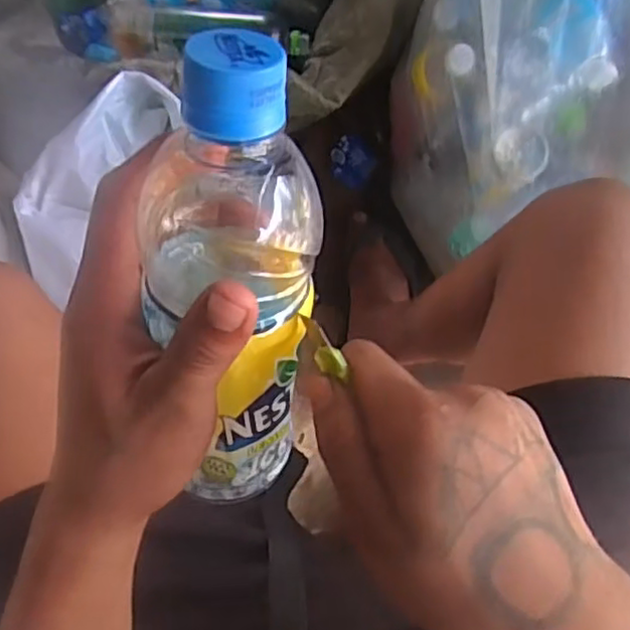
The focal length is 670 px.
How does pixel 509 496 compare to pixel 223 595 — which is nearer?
pixel 509 496

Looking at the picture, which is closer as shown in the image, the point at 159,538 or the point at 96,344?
the point at 96,344

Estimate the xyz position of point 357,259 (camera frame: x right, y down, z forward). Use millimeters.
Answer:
(61, -80, 962)

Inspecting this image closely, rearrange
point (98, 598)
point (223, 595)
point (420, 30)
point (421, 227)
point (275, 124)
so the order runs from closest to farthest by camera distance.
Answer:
point (275, 124), point (98, 598), point (223, 595), point (420, 30), point (421, 227)

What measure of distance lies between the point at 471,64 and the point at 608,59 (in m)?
0.135

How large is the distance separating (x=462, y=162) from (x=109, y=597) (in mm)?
616

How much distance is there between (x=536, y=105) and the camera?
0.693 m

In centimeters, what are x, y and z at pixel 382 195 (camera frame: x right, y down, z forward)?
(10.0, -17.5, 98.8)

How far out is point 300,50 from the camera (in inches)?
33.67

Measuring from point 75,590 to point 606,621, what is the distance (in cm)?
18.9

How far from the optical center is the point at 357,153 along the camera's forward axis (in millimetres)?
958

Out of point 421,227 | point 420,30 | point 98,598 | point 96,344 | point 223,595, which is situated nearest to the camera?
point 96,344

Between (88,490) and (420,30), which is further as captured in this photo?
(420,30)

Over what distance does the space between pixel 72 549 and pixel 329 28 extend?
0.751 metres

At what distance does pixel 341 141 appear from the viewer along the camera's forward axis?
96.5 centimetres

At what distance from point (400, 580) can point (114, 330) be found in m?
0.130

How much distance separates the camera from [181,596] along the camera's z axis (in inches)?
17.51

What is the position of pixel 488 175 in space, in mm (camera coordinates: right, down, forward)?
(181, -146, 703)

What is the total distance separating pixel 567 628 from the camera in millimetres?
220

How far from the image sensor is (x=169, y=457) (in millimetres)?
242

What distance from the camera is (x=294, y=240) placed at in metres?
0.230

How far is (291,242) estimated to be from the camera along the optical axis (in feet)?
0.754

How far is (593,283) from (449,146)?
351 mm
